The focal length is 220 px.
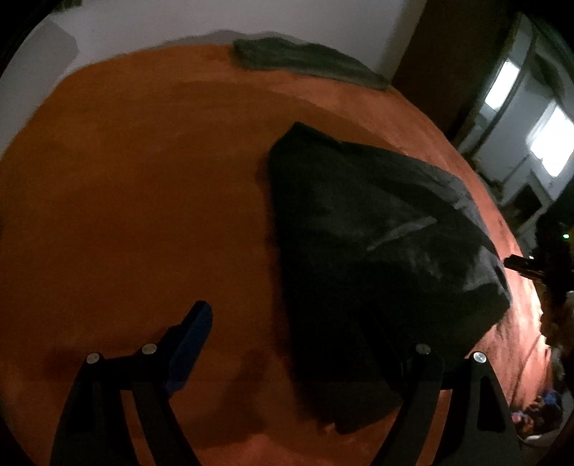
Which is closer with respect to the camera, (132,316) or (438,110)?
(132,316)

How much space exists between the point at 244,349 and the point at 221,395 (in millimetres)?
34

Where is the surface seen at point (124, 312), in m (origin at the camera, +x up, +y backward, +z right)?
(-0.052, -0.112, -0.109)

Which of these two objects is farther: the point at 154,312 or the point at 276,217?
the point at 276,217

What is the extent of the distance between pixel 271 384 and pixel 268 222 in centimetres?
11.9

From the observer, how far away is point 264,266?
156mm

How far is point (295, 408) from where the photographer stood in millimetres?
108

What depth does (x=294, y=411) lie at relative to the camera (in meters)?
0.106

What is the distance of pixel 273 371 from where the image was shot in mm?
119

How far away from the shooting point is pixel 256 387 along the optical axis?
111mm

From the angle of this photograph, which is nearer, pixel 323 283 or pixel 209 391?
pixel 209 391

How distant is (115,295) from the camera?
0.378 ft

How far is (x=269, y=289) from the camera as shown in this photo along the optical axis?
14.8 cm

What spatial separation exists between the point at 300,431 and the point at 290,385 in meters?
0.036

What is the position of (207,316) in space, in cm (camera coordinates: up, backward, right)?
(-4.3, -10.3, -4.1)

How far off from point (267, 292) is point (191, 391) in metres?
0.085

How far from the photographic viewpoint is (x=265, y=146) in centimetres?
22.9
